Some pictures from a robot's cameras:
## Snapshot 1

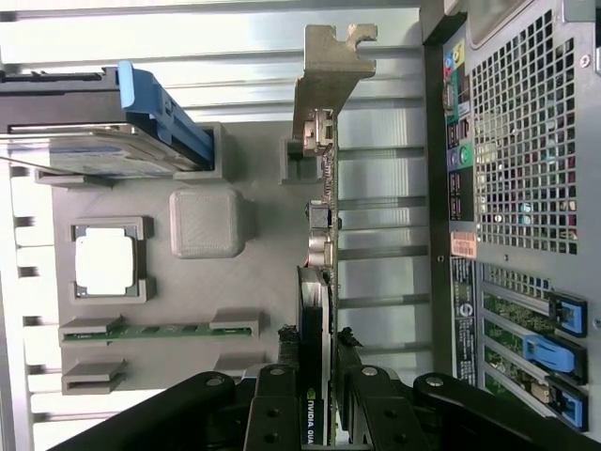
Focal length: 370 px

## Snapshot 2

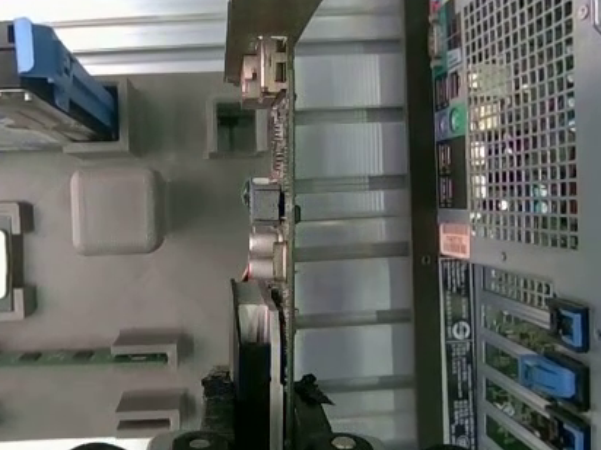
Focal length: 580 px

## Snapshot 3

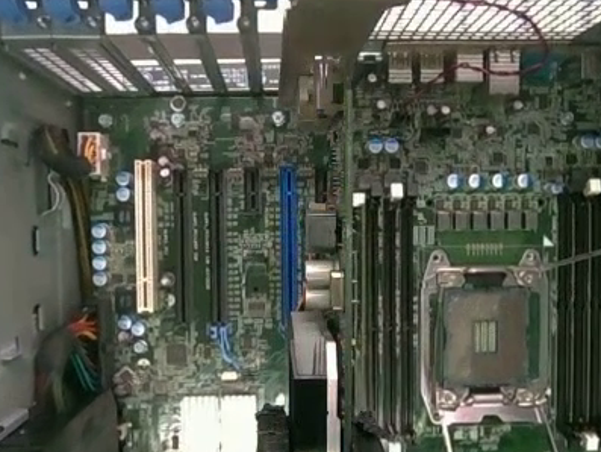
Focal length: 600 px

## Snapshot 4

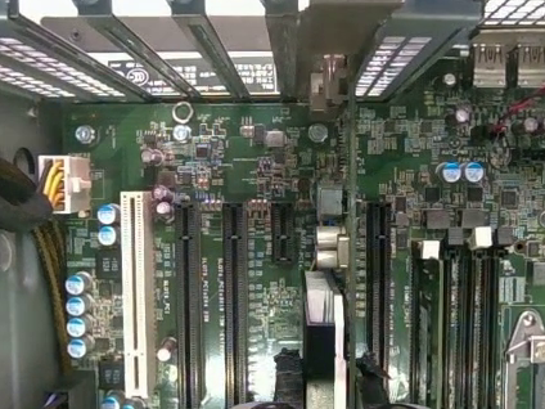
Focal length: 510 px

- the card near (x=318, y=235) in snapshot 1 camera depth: 5.9 in.
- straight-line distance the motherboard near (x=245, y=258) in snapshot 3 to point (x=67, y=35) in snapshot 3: 6.2 in.
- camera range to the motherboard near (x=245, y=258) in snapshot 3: 13.7 in.
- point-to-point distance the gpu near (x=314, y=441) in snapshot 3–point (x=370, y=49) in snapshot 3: 9.6 in.
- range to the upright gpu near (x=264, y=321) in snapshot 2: 5.4 in.
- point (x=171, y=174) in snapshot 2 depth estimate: 12.7 in.
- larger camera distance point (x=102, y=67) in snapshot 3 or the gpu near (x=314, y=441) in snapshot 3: Point (x=102, y=67) in snapshot 3.
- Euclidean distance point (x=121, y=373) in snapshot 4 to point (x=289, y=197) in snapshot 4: 4.1 in.
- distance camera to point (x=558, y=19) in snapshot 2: 8.4 in.
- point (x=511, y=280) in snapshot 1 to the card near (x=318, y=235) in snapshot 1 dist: 5.3 in.
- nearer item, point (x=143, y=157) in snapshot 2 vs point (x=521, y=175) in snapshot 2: Point (x=521, y=175) in snapshot 2.
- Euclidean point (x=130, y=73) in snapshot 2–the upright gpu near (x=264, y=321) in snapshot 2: 9.2 in.
